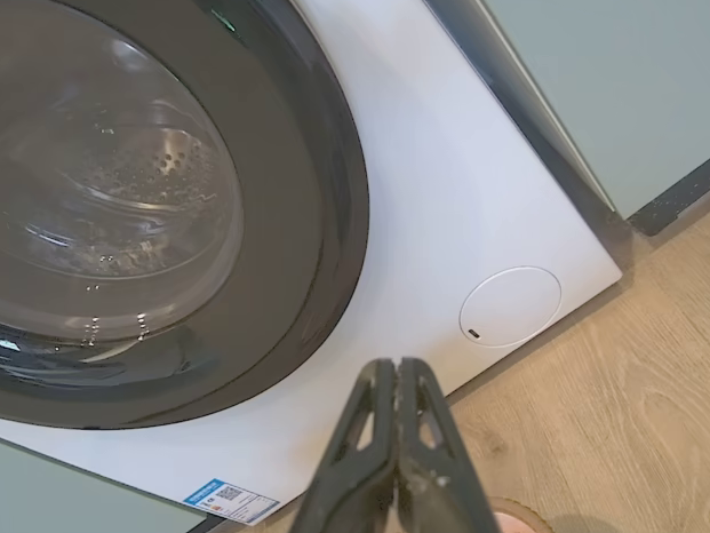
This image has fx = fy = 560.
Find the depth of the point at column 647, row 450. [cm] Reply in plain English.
The distance between the lens and the point at column 647, row 450 is 48.7 cm.
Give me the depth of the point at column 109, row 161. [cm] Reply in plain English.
The depth of the point at column 109, row 161 is 45.6 cm.
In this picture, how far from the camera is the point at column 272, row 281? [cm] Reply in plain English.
The camera is separated from the point at column 272, row 281 by 48.4 cm.
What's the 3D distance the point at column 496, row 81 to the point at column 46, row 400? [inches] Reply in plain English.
A string stretched from the point at column 496, row 81 to the point at column 46, row 400 would measure 19.5 in.
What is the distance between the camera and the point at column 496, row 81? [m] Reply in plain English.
The camera sees the point at column 496, row 81 at a depth of 0.441 m.
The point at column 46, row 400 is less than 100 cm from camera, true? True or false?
true
